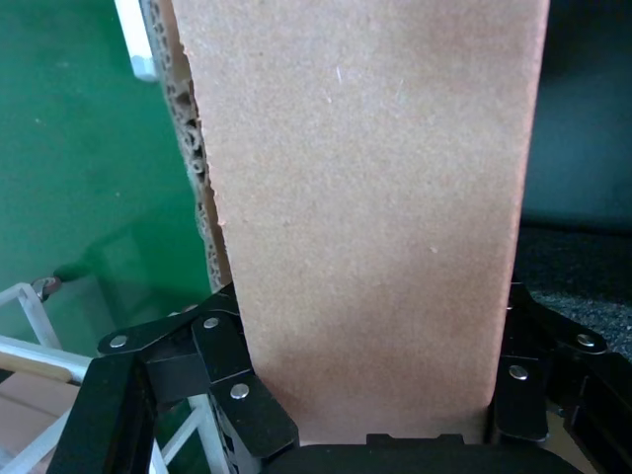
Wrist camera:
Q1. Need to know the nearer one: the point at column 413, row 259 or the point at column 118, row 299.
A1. I'd say the point at column 413, row 259.

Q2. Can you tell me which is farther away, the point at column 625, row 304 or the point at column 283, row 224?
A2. The point at column 625, row 304 lies farther out.

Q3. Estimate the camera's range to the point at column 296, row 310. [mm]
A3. I'd estimate 94 mm.

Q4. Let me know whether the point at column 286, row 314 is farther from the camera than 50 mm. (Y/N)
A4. Y

